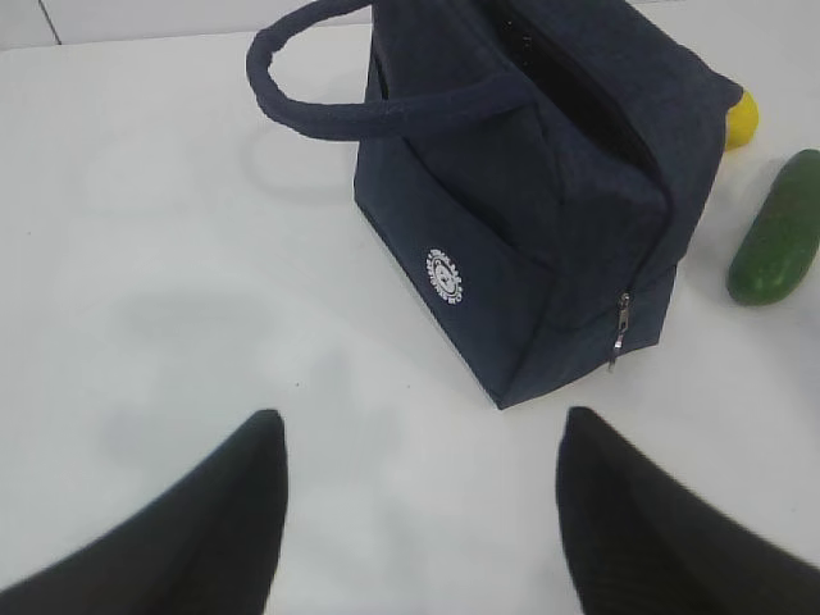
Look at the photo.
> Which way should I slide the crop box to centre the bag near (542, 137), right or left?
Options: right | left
right
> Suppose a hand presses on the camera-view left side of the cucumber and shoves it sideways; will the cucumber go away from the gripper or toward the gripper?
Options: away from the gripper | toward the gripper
away from the gripper
